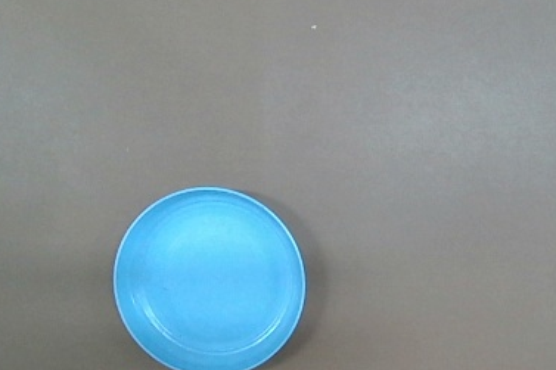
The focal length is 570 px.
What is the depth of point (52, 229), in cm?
60.5
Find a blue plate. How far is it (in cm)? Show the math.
Position in the image: (207, 264)
Edge pixels: (114, 282), (304, 282)
Span in the image = 304 − 114 = 190 px
Real span ≈ 19.6 cm
Distance from the camera = focal length × real span ÷ span in the image = 570 × 19.6 ÷ 190 = 58.8 cm
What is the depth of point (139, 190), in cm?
59.9
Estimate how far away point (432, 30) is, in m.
0.579
